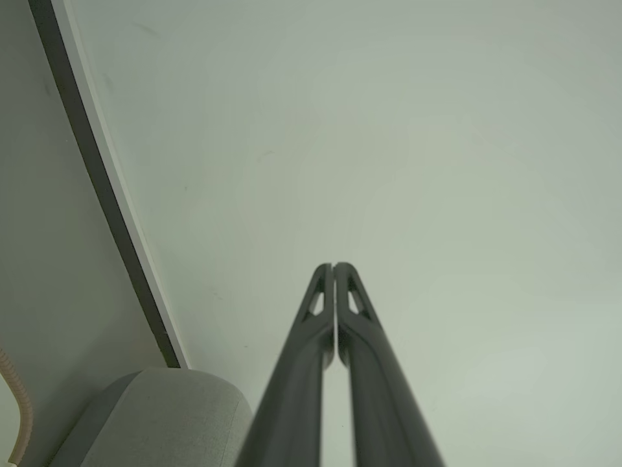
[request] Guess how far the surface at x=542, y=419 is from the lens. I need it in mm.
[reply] The distance between the lens and the surface at x=542, y=419 is 967 millimetres.
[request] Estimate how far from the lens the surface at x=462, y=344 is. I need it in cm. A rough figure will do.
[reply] The distance between the lens and the surface at x=462, y=344 is 83 centimetres.
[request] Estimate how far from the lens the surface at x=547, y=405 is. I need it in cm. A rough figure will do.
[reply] The surface at x=547, y=405 is at a depth of 93 centimetres.
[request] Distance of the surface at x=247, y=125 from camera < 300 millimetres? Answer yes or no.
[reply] No.
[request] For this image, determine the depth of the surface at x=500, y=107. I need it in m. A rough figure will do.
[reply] Seen from the camera, the surface at x=500, y=107 lies at a depth of 0.55 metres.
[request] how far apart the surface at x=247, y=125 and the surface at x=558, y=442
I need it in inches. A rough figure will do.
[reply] The segment joining the surface at x=247, y=125 and the surface at x=558, y=442 has a length of 57 inches.
